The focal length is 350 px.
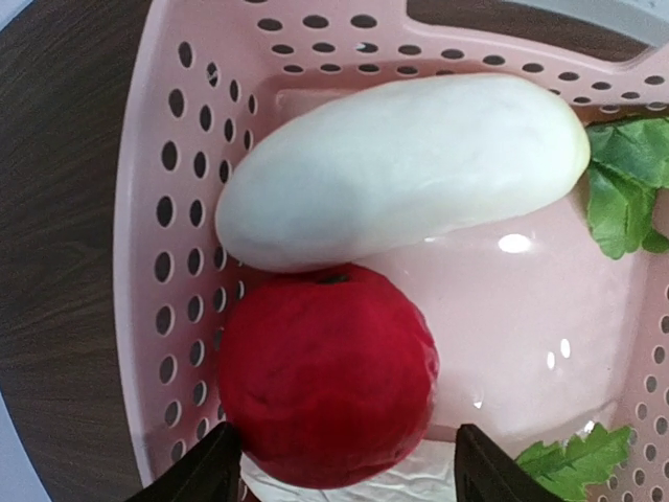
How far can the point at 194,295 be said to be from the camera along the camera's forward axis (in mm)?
103

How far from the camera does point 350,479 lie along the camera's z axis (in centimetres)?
8.7

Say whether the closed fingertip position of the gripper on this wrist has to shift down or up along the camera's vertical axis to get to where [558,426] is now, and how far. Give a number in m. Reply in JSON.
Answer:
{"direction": "down", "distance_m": 0.031}

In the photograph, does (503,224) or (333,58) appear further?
(503,224)

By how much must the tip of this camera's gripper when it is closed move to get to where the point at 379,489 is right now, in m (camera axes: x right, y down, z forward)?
(0.012, 0.030, 0.017)

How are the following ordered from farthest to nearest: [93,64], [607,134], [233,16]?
[93,64]
[607,134]
[233,16]

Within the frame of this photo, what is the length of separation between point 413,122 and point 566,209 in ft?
0.306

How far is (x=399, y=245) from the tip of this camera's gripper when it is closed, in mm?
62

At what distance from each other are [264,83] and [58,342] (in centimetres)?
21.1

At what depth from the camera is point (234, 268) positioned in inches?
5.05

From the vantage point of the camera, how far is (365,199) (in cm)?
9.4

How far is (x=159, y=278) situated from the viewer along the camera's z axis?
0.278 ft

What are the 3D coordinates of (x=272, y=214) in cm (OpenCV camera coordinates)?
(-2.0, -1.3, 9.6)

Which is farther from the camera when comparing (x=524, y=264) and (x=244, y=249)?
(x=524, y=264)

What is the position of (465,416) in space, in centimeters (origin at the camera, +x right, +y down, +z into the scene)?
(5.8, 7.3, 14.8)

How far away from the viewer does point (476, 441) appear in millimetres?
79

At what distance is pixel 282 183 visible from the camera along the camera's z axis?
0.094m

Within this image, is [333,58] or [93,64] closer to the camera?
[333,58]

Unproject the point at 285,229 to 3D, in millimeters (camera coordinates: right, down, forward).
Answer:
(-16, -9, 97)

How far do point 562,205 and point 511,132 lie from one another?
0.231ft

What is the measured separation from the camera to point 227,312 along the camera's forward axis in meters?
0.125

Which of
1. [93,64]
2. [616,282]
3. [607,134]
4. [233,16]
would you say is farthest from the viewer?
[93,64]

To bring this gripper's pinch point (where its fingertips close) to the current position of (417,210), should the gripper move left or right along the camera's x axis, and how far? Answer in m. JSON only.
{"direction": "right", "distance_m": 0.020}

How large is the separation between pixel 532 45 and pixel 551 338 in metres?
0.122

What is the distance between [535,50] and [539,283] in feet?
0.316

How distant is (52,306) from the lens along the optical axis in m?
0.176

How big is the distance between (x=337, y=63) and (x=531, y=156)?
0.245 ft
